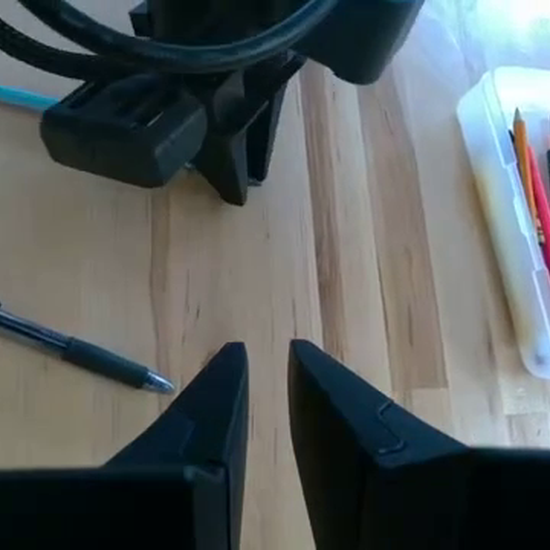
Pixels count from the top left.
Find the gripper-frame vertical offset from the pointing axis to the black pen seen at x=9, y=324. down: 40 millimetres
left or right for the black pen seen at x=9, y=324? left
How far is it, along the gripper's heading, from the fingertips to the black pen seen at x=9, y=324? 98 millimetres
